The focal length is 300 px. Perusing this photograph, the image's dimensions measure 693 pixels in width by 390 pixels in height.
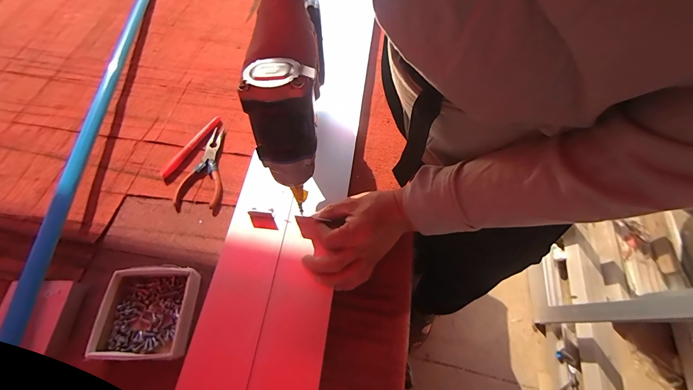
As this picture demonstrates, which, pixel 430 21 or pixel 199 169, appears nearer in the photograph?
pixel 430 21

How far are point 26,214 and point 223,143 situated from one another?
0.299 metres

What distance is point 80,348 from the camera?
0.355 metres

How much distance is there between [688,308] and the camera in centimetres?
68.5

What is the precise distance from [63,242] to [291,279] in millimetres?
308

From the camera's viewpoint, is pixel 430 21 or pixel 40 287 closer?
pixel 430 21

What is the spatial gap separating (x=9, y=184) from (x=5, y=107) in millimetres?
170

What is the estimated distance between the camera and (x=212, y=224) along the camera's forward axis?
441mm

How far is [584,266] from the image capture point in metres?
1.060

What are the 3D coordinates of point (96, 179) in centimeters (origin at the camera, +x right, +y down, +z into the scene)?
(-38.8, -2.3, 47.0)

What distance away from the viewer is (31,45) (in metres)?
0.600

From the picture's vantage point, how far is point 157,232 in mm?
437

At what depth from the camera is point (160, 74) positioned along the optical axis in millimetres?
566

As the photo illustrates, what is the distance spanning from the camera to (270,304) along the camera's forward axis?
1.208 feet

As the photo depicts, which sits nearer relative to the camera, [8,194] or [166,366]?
[166,366]

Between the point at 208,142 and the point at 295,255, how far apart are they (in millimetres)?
250

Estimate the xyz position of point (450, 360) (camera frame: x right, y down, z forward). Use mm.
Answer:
(336, 533, 973)

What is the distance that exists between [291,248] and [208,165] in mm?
200

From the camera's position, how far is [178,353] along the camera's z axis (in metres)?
0.355

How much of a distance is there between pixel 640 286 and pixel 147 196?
1436 mm

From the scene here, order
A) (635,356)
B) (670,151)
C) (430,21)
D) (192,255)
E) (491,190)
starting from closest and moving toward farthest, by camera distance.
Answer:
(670,151) → (430,21) → (491,190) → (192,255) → (635,356)

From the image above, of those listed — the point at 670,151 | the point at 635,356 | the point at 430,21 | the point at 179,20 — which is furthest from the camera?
the point at 635,356

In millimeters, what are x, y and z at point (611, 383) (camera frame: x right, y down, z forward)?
(763, 543, 872)
